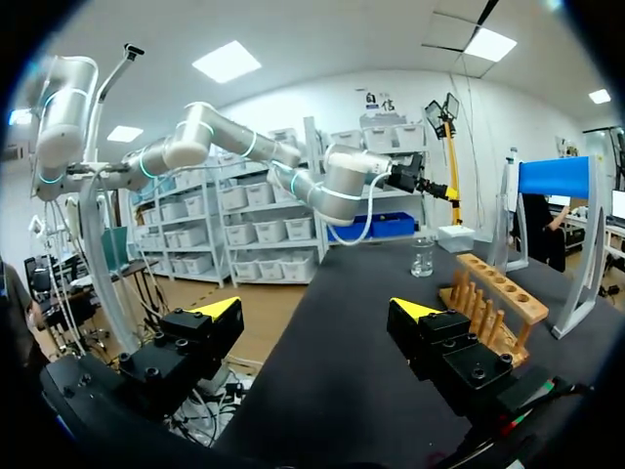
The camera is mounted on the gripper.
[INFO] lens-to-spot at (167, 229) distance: 2.84 m.
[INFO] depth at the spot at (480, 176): 1.99 m.
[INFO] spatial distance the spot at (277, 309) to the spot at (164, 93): 3.06 m.
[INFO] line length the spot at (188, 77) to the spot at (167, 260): 2.68 m.
